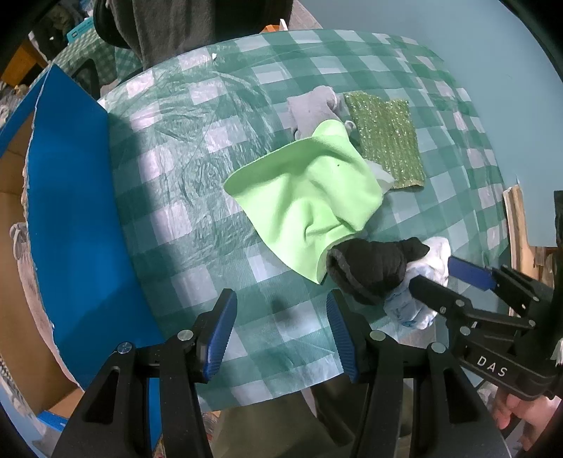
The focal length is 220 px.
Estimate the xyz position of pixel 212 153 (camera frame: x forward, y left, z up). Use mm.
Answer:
(170, 59, 72)

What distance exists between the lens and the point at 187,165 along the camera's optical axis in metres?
0.168

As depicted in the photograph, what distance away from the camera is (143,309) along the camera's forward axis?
151mm

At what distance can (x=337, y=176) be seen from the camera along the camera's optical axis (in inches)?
5.56

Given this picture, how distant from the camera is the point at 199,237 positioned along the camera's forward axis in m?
0.168

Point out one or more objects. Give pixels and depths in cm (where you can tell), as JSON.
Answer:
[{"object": "white plastic bag", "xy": [403, 303], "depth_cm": 14.7}, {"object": "black sock", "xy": [369, 267], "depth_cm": 14.6}, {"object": "light green cloth", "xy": [310, 197], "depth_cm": 16.8}, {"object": "glittery green knit square", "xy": [387, 140], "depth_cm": 17.5}, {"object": "grey sock", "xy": [313, 109], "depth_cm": 13.5}, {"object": "blue-walled cardboard box", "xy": [77, 218]}]

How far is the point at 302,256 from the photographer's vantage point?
0.552 feet

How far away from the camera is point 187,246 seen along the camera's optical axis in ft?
0.548

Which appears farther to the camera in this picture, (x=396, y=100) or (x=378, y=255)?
(x=396, y=100)

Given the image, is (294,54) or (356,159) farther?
(294,54)

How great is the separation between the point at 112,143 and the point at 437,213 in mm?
358

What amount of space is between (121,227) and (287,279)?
15.9cm

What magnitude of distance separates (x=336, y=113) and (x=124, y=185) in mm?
199

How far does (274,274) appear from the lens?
174 millimetres

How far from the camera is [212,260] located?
0.169 m

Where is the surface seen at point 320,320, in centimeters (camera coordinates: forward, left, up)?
(17.7, -3.5, -7.2)

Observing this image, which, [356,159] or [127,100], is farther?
[127,100]

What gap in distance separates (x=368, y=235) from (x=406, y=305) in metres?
0.070
